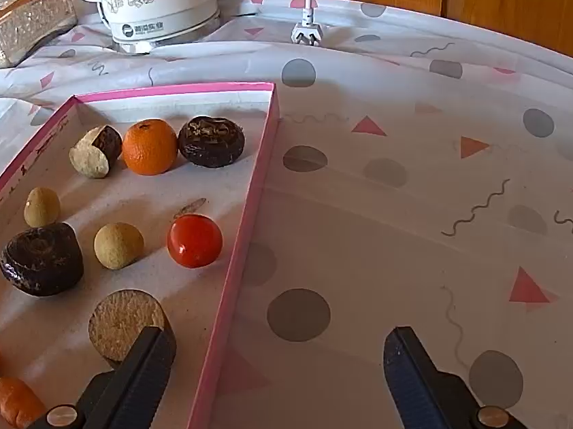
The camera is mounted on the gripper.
**Question:** From the camera's view, which of the two is not the rightmost: the red tomato at x=195, y=240 or the carrot?
**Answer:** the carrot

**Question:** Hit the dark wrinkled fruit at x=41, y=257 sideways toward the nearest side edge of the frame. Which way is that, right or left?
**Answer:** left

**Question:** Does dragging the carrot leftward take it away from the middle of the image?
**Answer:** yes

**Question:** If a divider is placed between the dark wrinkled fruit at x=41, y=257 and the red tomato at x=195, y=240, on which side of it in the image does the dark wrinkled fruit at x=41, y=257 end up, right or left?
**Answer:** left

**Question:** In image coordinates where y increases downward, which object has the bigger y value: the carrot or the red tomato at x=195, y=240?
**Answer:** the carrot

